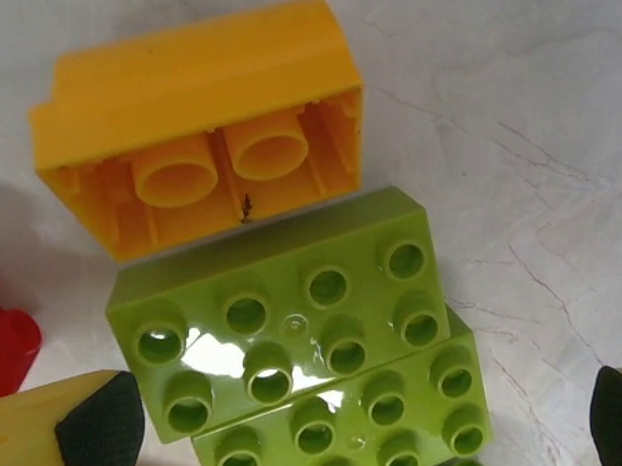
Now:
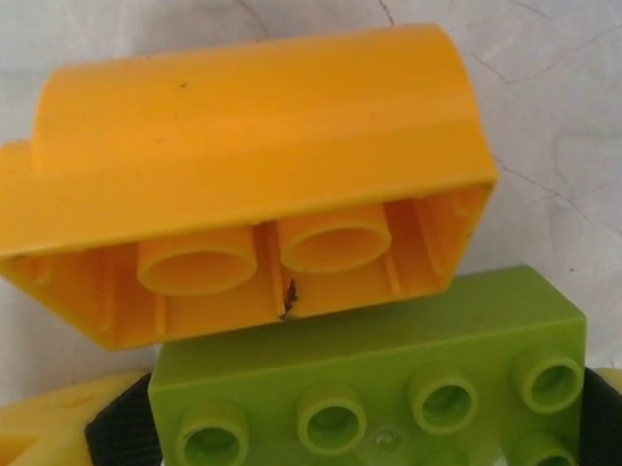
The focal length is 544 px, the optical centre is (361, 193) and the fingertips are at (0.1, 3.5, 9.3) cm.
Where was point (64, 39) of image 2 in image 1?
[51, 41]
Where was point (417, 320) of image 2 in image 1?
[338, 220]
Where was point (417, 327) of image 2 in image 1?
[331, 226]
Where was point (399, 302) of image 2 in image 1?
[327, 201]
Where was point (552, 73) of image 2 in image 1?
[421, 25]
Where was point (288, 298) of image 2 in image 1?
[245, 207]
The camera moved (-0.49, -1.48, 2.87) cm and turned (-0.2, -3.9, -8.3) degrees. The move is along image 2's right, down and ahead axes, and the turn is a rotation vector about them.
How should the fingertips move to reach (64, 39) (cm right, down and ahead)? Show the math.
Match in image 1: (51, 41)
Lens distortion: small
Corrected for the turn = (51, 41) rotated by (0.2, 3.9, 8.3) degrees = (122, 5)
Shift in x = 122 − 64 = 58 px
Pixels from centre = 122 − 361 = -239 px
Depth = (focal length × move right − pixels from centre × move ahead) / shift = (544 × (-0.49) − (-239) × 2.87) / 58 = (-266.56 − (-685.93)) / 58 = 419.37 / 58 = 7.2 cm
Right of the camera = (x − centre x) × depth / focal length = (64 − 361) × 7.2 / 544 = -3.9 cm
Down from the camera = (y − centre y) × depth / focal length = (39 − 193) × 7.2 / 544 = -2.0 cm
From the fingertips = (right, down, depth) − fingertips = (-3.9, -2.0, 7.2) − (0.1, 3.5, 9.3) = (-4.0, -5.5, -2.1) cm
Between the fingers? no
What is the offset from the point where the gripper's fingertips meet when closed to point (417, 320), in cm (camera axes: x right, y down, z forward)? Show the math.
Match in image 1: (338, 220)
Lens distortion: small
Corrected for the turn = (338, 220) rotated by (0.2, 3.9, 8.3) degrees = (371, 217)
Shift in y = 217 − 320 = -103 px
Pixels from centre = 217 − 193 = 24 px
Depth = (focal length × move down − pixels from centre × move ahead) / shift = (544 × (-1.48) − 24 × 2.87) / (-103) = (-805.12 − 68.88) / (-103) = -874 / (-103) = 8.5 cm
Right of the camera = (x − centre x) × depth / focal length = (417 − 361) × 8.5 / 544 = 0.9 cm
Down from the camera = (y − centre y) × depth / focal length = (320 − 193) × 8.5 / 544 = 2.0 cm
From the fingertips = (right, down, depth) − fingertips = (0.9, 2.0, 8.5) − (0.1, 3.5, 9.3) = (0.8, -1.5, -0.8) cm
Between the fingers? maybe
